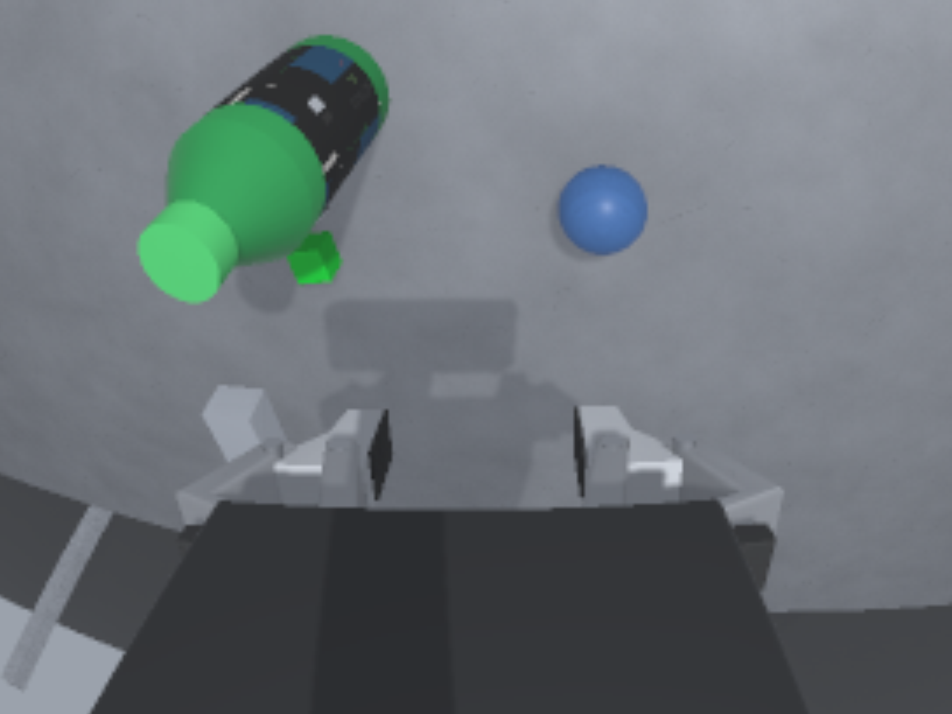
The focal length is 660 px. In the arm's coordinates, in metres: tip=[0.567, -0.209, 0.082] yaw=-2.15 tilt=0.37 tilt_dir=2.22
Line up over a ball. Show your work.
Ball: pixel (603, 211)
Going straight down, the gripper lands at: (546, 125)
Offset right in the image ≈ 0.027 m
Offset up in the image ≈ -0.021 m
Image right, in the arm's axes = (cos(yaw), sin(yaw)) = (cos(-2.15), sin(-2.15)) = (-0.547, -0.837)
Image up, in the arm's axes = (-sin(yaw), cos(yaw)) = (0.837, -0.547)
Move = offset right * image right + offset up * image up = 0.027 * (-0.547, -0.837) + (-0.021) * (0.837, -0.547) = (-0.032, -0.011) m
New position = tip + move = (0.567, -0.209) + (-0.032, -0.011) = (0.535, -0.220) m
Distance to move = sqrt((-0.032)^2 + (-0.011)^2) = 0.034 m
Already lined up (within 0.02 m)? 0.034 >= 0.02, so no
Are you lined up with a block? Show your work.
Block: pixel (239, 418)
Going straight down, the gripper lands at: (546, 125)
Offset right in the image ≈ -0.199 m
Offset up in the image ≈ -0.193 m
Image right, in the arm's axes = (cos(yaw), sin(yaw)) = (cos(-2.15), sin(-2.15)) = (-0.547, -0.837)
Image up, in the arm's axes = (-sin(yaw), cos(yaw)) = (0.837, -0.547)
Move = offset right * image right + offset up * image up = -0.199 * (-0.547, -0.837) + (-0.193) * (0.837, -0.547) = (-0.053, 0.272) m
New position = tip + move = (0.567, -0.209) + (-0.053, 0.272) = (0.514, 0.063) m
Distance to move = sqrt((-0.053)^2 + 0.272^2) = 0.277 m
Lined up (within 0.02 m)? 0.277 >= 0.02, so no
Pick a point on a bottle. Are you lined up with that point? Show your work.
Bottle: pixel (264, 166)
Going straight down, the gripper lands at: (546, 125)
Offset right in the image ≈ -0.081 m
Offset up in the image ≈ 0.031 m, ignoring height (the point only appears below the landing spot because of the viewpoint)
Image right, in the arm's axes = (cos(yaw), sin(yaw)) = (cos(-2.15), sin(-2.15)) = (-0.547, -0.837)
Image up, in the arm's axes = (-sin(yaw), cos(yaw)) = (0.837, -0.547)
Move = offset right * image right + offset up * image up = -0.081 * (-0.547, -0.837) + 0.031 * (0.837, -0.547) = (0.070, 0.051) m
New position = tip + move = (0.567, -0.209) + (0.070, 0.051) = (0.637, -0.158) m
Distance to move = sqrt(0.070^2 + 0.051^2) = 0.087 m
Lined up (within 0.02 m)? 0.087 >= 0.02, so no
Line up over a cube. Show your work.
Cube: pixel (316, 260)
Going straight down, the gripper lands at: (546, 125)
Offset right in the image ≈ -0.114 m
Offset up in the image ≈ -0.066 m
Image right, in the arm's axes = (cos(yaw), sin(yaw)) = (cos(-2.15), sin(-2.15)) = (-0.547, -0.837)
Image up, in the arm's axes = (-sin(yaw), cos(yaw)) = (0.837, -0.547)
Move = offset right * image right + offset up * image up = -0.114 * (-0.547, -0.837) + (-0.066) * (0.837, -0.547) = (0.007, 0.132) m
New position = tip + move = (0.567, -0.209) + (0.007, 0.132) = (0.574, -0.077) m
Distance to move = sqrt(0.007^2 + 0.132^2) = 0.132 m
Already lined up (within 0.02 m)? 0.132 >= 0.02, so no
